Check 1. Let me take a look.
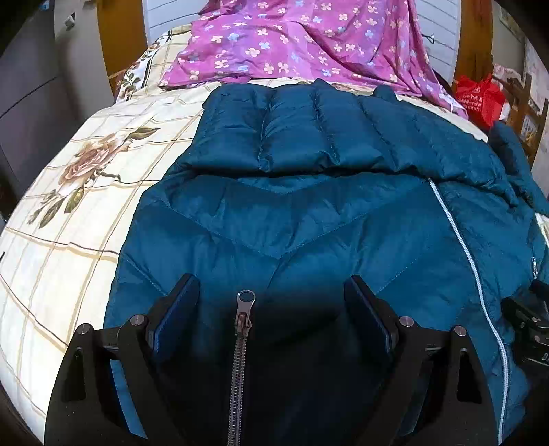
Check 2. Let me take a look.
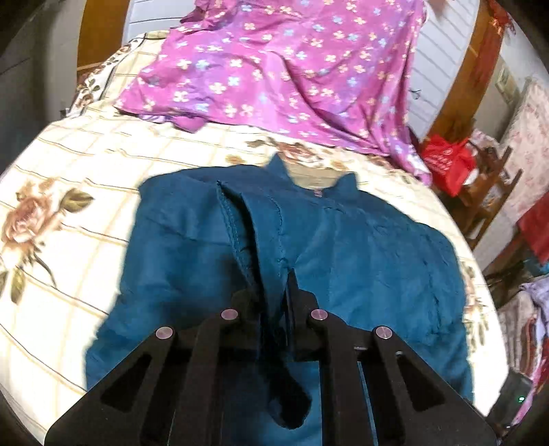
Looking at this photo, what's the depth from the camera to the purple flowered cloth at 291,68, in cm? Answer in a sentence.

The camera depth at the purple flowered cloth at 291,68 is 63.5 centimetres.

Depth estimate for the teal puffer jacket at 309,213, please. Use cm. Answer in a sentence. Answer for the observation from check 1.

The distance between the lens and the teal puffer jacket at 309,213 is 14.3 centimetres.

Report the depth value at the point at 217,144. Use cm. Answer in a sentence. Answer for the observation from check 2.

The point at 217,144 appears at a camera distance of 43.7 centimetres.

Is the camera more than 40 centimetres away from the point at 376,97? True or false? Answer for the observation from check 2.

True

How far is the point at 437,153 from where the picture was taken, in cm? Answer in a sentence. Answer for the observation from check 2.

Relative to the camera, the point at 437,153 sits at a depth of 93.7 centimetres.

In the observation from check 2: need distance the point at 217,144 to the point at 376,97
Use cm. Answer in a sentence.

From the point at 217,144 to the point at 376,97 it is 73.4 centimetres.

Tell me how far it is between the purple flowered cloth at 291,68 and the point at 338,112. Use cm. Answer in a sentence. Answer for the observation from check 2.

Between the purple flowered cloth at 291,68 and the point at 338,112, the distance is 25.9 centimetres.

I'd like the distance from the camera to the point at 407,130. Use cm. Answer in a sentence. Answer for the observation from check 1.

The depth of the point at 407,130 is 18.3 centimetres.

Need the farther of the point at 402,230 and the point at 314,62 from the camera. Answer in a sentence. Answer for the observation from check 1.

From the camera's viewpoint, the farther of the point at 402,230 and the point at 314,62 is the point at 314,62.

